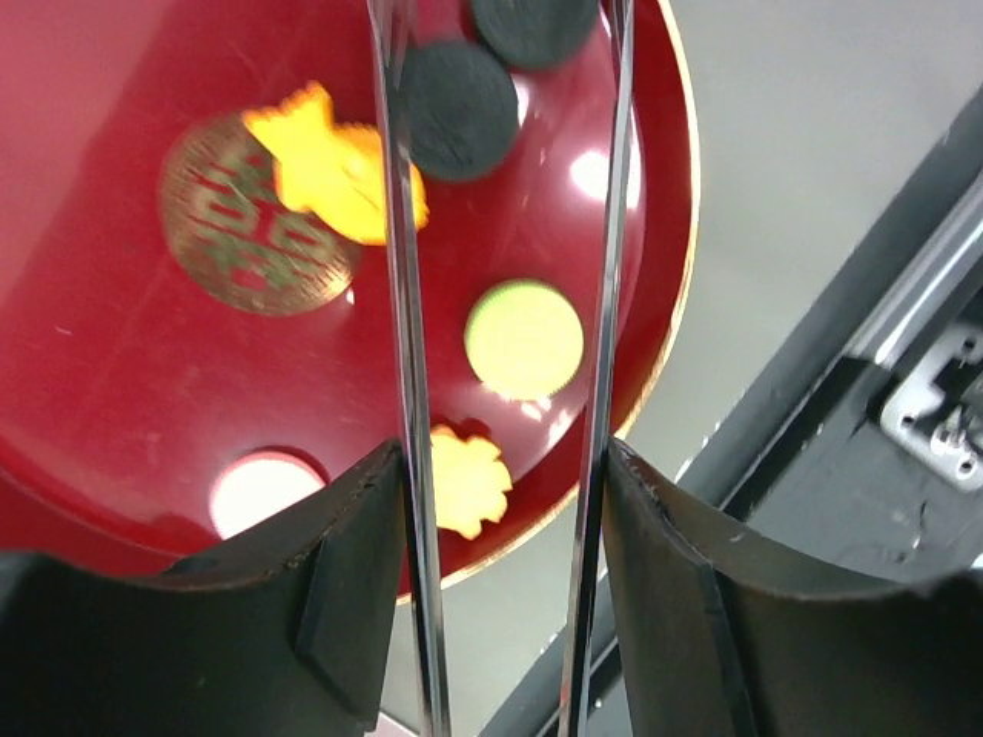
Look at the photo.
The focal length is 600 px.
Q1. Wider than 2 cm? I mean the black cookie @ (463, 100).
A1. yes

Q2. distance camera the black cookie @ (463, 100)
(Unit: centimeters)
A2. around 19.8 cm

